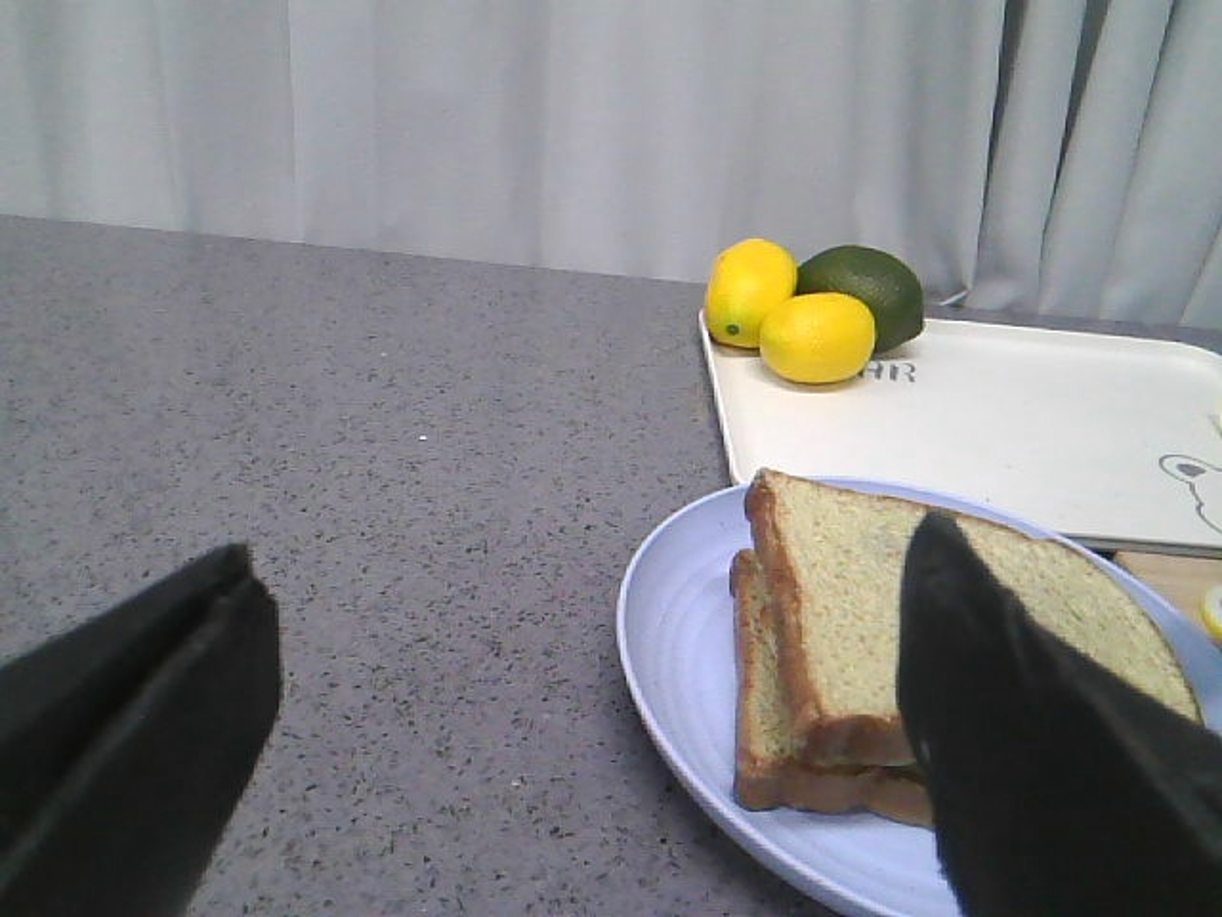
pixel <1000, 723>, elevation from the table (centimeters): 19
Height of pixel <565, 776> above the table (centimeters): 0
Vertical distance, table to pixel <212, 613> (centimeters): 19
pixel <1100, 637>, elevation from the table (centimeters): 6
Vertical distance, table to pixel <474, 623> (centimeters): 0
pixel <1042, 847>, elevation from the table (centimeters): 19
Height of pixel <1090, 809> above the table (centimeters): 19
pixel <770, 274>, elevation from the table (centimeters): 6
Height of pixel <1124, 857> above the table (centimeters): 19
